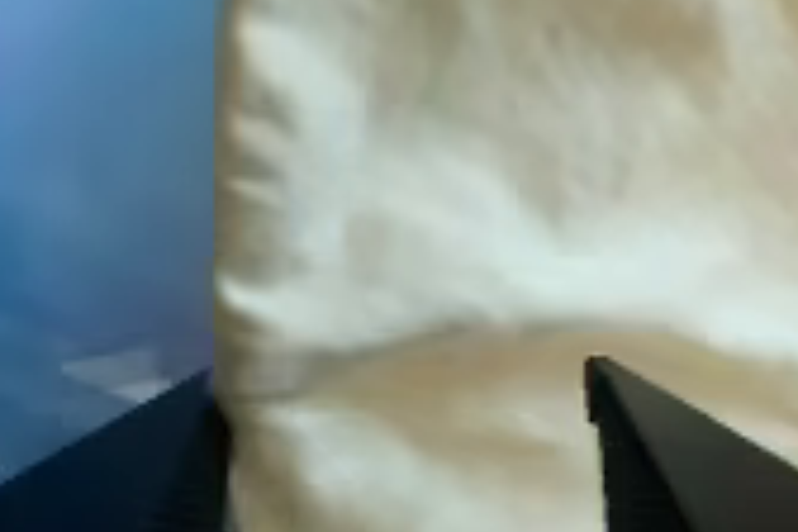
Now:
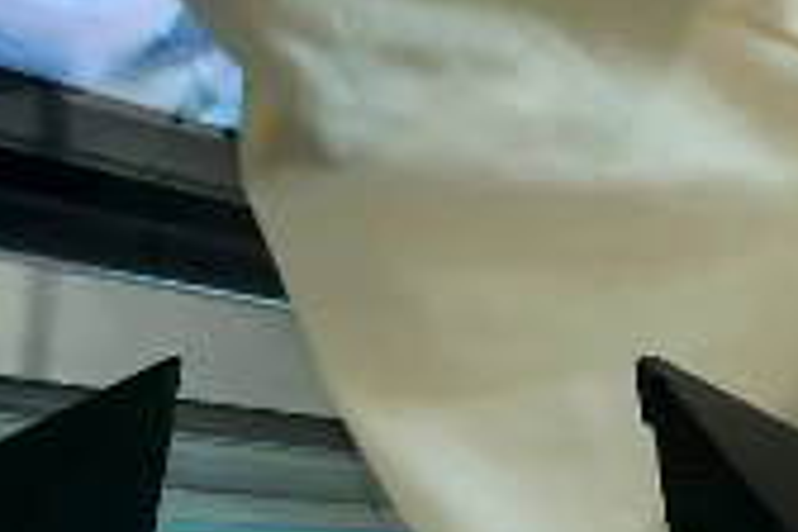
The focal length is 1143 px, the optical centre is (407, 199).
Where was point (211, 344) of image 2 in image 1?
out of view
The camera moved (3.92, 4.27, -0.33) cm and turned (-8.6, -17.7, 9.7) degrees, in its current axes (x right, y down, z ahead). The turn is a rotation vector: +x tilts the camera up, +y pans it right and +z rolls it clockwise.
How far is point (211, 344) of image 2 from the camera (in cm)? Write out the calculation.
Same point in image 1: out of view, so can't triangulate
Depth ≈ 22.3 cm
